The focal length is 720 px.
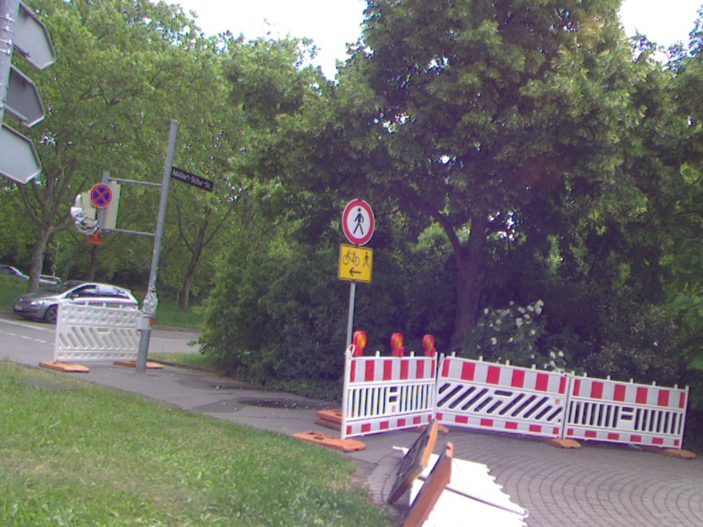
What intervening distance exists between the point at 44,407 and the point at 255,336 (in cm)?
696

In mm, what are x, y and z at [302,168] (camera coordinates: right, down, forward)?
(-810, -1553, 12670)

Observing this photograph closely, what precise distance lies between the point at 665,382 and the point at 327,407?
6.54m

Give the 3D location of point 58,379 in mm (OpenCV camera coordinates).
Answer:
(-4142, 1611, 10746)

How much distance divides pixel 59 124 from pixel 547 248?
1904cm

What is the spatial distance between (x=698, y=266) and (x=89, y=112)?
20.2m

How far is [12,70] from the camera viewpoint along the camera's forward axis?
6050 millimetres

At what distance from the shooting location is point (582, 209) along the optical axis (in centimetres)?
1489

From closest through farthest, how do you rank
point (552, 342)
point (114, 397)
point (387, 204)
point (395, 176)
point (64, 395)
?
point (64, 395) → point (114, 397) → point (395, 176) → point (552, 342) → point (387, 204)

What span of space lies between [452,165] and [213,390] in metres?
5.88

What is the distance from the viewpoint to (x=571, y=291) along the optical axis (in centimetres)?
1350

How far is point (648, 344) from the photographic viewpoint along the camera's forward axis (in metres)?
11.6

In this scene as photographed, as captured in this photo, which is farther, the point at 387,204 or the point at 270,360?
the point at 387,204

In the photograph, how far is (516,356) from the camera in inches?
459

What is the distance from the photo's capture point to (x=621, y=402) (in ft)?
35.3

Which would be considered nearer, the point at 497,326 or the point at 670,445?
the point at 670,445

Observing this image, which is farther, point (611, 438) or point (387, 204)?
point (387, 204)

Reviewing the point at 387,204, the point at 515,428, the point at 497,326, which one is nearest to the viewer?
the point at 515,428

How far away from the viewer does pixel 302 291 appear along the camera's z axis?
13828 millimetres

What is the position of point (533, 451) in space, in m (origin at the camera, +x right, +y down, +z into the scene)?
(2.51, 2.48, 9.50)

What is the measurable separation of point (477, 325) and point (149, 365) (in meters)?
6.27

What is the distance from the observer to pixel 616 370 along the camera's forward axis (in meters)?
11.3

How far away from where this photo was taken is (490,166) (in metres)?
11.2
